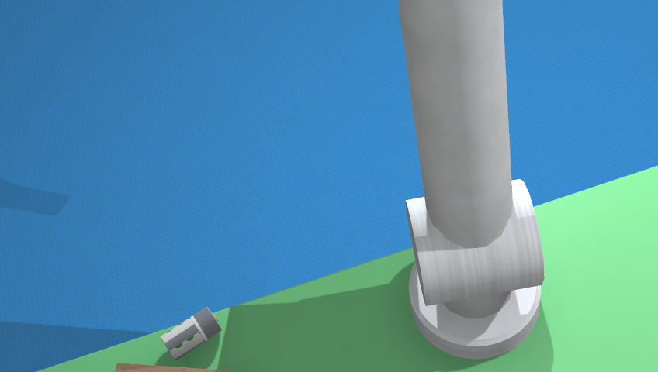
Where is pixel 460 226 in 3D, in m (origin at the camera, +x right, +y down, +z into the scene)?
(0.100, 0.031, 0.748)

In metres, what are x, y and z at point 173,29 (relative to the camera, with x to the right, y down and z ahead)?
(-0.319, -0.322, 2.025)

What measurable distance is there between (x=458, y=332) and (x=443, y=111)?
24.7cm

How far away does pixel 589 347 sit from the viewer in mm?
857

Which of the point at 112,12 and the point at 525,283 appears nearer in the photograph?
the point at 525,283

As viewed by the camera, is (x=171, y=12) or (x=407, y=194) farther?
(x=171, y=12)

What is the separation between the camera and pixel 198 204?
5.824 ft

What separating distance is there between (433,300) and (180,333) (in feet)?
0.799

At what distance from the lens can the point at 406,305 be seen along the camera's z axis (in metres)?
0.903

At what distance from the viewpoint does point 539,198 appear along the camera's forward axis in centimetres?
168.4

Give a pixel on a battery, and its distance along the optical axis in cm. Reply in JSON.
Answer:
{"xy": [191, 333], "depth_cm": 89.0}

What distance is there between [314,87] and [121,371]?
1.094 meters

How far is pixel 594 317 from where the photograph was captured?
871mm

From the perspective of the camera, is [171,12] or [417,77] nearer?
[417,77]

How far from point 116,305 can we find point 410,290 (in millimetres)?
924

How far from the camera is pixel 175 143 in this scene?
1.859 meters

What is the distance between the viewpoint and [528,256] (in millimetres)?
765

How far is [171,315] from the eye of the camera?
1.658 metres
